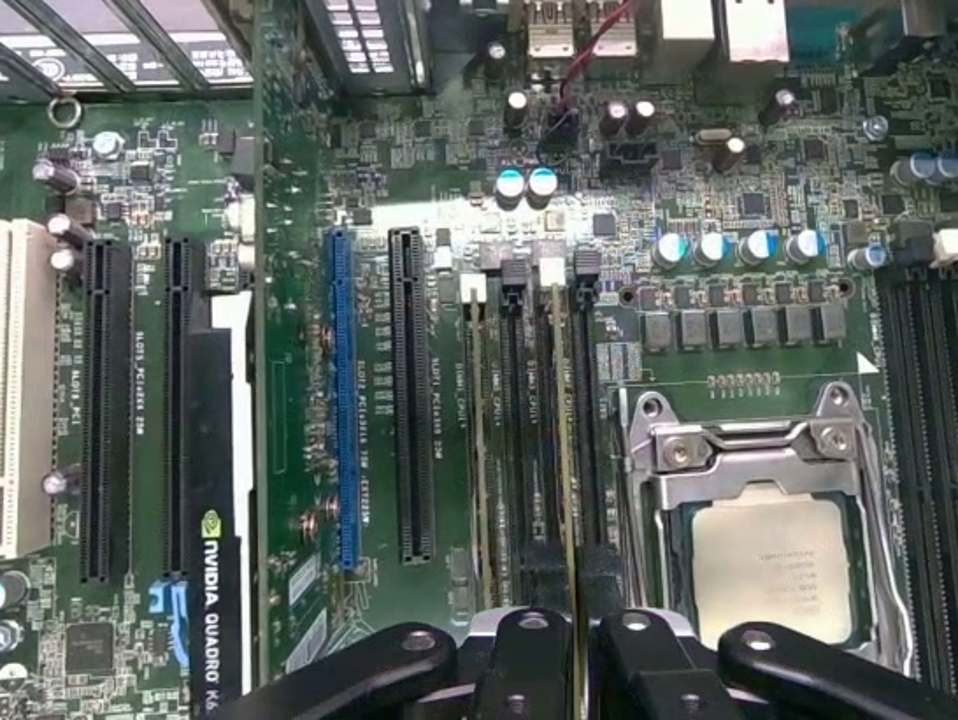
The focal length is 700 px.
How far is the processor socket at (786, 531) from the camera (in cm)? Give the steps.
Physical size: about 7.5 cm
Endpoints: (627, 536), (887, 528)
Apparent size = sqrt((887 - 627)^2 + (536 - 528)^2) = 260 px
Distance = focal length * physical size / apparent size = 700 * 7.5 / 260 = 20.2 cm
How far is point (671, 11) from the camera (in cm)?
18.5
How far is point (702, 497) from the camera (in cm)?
19.1
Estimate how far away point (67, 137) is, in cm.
19.7
